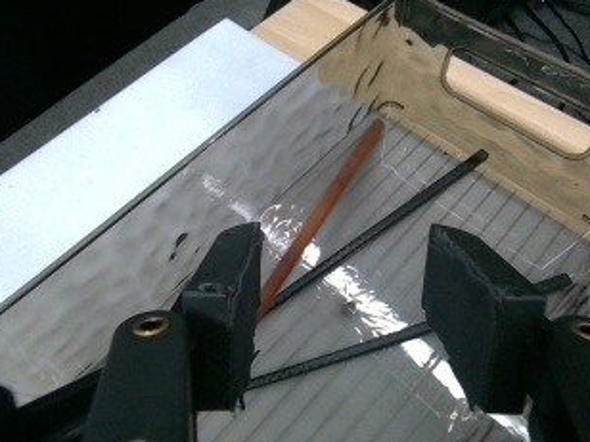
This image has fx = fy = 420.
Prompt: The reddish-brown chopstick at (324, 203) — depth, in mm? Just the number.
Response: 239

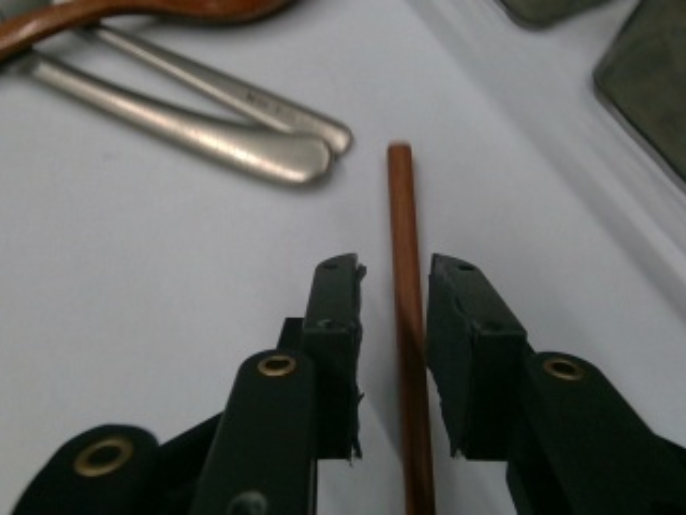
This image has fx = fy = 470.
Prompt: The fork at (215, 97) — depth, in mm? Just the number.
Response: 155

